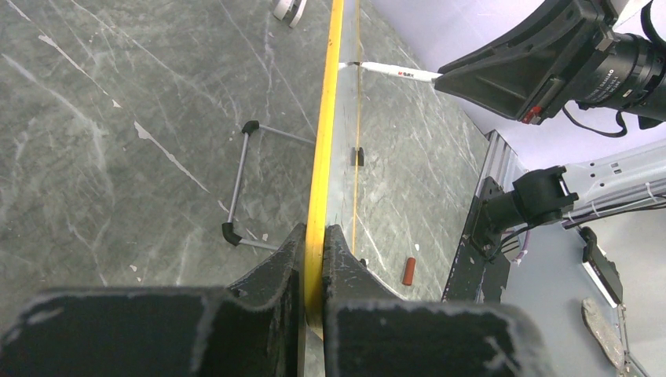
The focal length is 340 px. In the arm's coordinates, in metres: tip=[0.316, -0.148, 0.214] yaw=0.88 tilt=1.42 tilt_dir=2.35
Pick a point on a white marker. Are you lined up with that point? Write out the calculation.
White marker: pixel (396, 71)
Spot straight below the gripper: (197, 302)
Gap right in the image ~ 0.105 m
Gap up in the image ~ 0.202 m
Image right, in the arm's axes = (cos(yaw), sin(yaw)) = (cos(0.88), sin(0.88)) = (0.637, 0.771)
Image up, in the arm's axes = (-sin(yaw), cos(yaw)) = (-0.771, 0.637)
Move = gap right * image right + gap up * image up = 0.105 * (0.637, 0.771) + 0.202 * (-0.771, 0.637) = (-0.089, 0.210) m
Target = tip + move = (0.316, -0.148) + (-0.089, 0.210) = (0.227, 0.062) m
Distance to move = sqrt((-0.089)**2 + 0.210**2) = 0.228 m
Lined up (within 0.02 m)? 0.228 >= 0.02, so no
